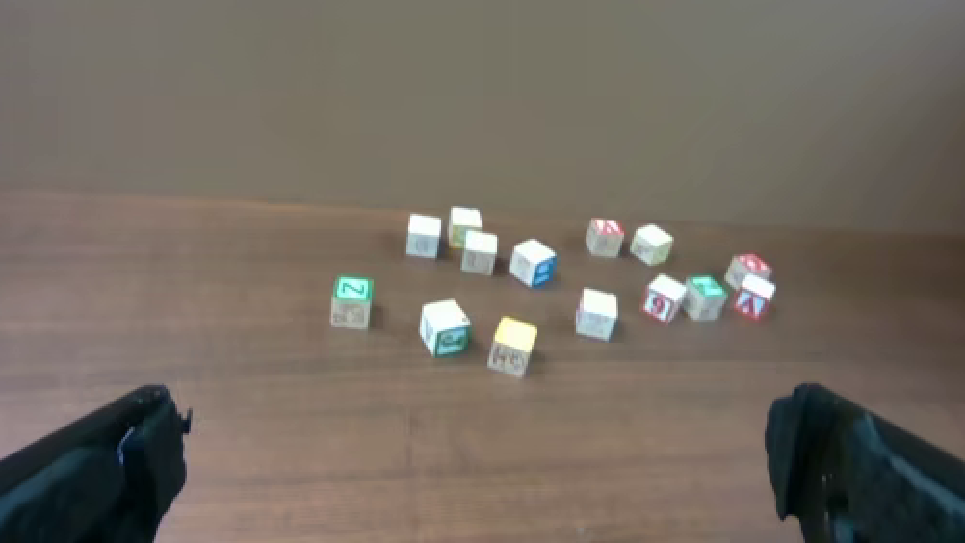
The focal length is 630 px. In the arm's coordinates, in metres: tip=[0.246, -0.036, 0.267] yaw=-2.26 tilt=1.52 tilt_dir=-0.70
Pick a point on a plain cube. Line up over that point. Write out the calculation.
Plain cube: pixel (442, 322)
Where the gripper would land: below the picture
Gap right in the picture ≈ 0.010 m
Gap up in the picture ≈ 0.315 m
Picture right, in the arm's axes = (cos(yaw), sin(yaw)) = (cos(-2.26), sin(-2.26)) = (-0.636, -0.772)
Picture up, in the arm's axes = (-sin(yaw), cos(yaw)) = (0.772, -0.636)
Move = gap right × picture right + gap up × picture up = 0.010 × (-0.636, -0.772) + 0.315 × (0.772, -0.636) = (0.237, -0.208) m
New position = tip + move = (0.246, -0.036) + (0.237, -0.208) = (0.483, -0.244) m
Distance to move = √(0.237² + (-0.208)²) = 0.315 m
Lined up before moving (within 0.02 m)? 0.315 ≥ 0.02, so no
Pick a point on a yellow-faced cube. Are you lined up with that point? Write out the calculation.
Yellow-faced cube: pixel (515, 332)
Where the gripper would land: below the picture
Gap right in the picture ≈ 0.069 m
Gap up in the picture ≈ 0.313 m
Picture right, in the arm's axes = (cos(yaw), sin(yaw)) = (cos(-2.26), sin(-2.26)) = (-0.636, -0.772)
Picture up, in the arm's axes = (-sin(yaw), cos(yaw)) = (0.772, -0.636)
Move = gap right × picture right + gap up × picture up = 0.069 × (-0.636, -0.772) + 0.313 × (0.772, -0.636) = (0.198, -0.252) m
New position = tip + move = (0.246, -0.036) + (0.198, -0.252) = (0.444, -0.288) m
Distance to move = √(0.198² + (-0.252)²) = 0.320 m
Lined up (within 0.02 m)? 0.320 ≥ 0.02, so no
